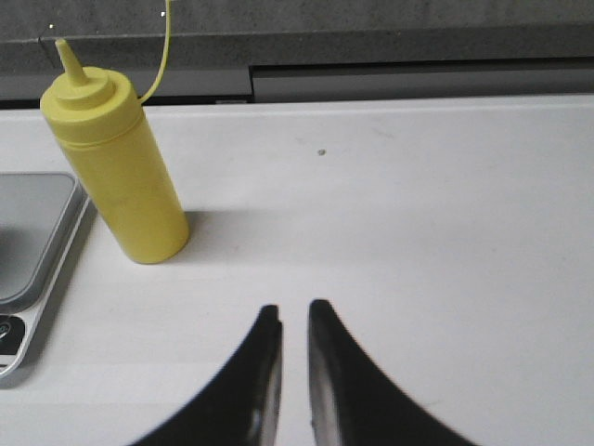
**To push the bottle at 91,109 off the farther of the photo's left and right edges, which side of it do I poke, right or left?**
left

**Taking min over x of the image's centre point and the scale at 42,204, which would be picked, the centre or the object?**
the object

